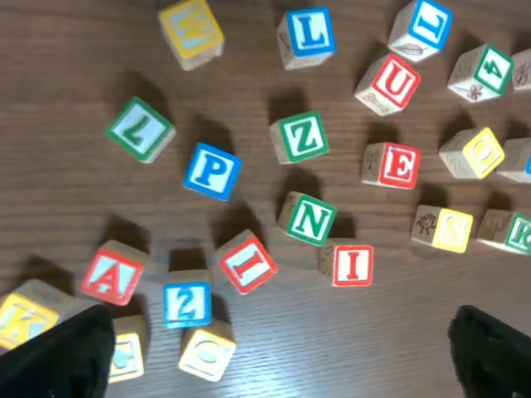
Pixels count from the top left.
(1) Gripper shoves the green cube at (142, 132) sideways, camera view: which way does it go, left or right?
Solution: left
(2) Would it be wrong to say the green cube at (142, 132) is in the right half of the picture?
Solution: yes
